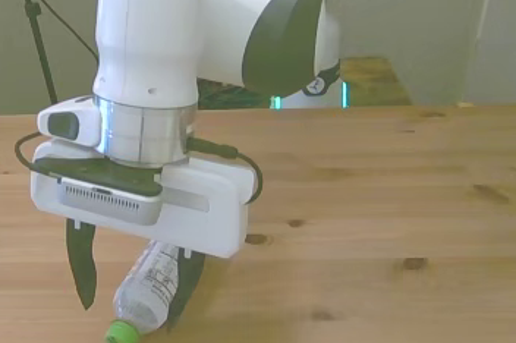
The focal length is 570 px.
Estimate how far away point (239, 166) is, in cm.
47.3
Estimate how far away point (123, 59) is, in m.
0.433
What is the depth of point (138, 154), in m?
0.455
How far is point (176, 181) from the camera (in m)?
0.477
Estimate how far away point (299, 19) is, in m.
0.474
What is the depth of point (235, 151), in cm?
47.0
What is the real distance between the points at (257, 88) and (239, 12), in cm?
6.9
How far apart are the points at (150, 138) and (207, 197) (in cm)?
6.9
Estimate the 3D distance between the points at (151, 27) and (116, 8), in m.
0.030
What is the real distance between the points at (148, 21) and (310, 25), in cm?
14.0
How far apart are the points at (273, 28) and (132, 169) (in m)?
0.165
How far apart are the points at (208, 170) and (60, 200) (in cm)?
14.7
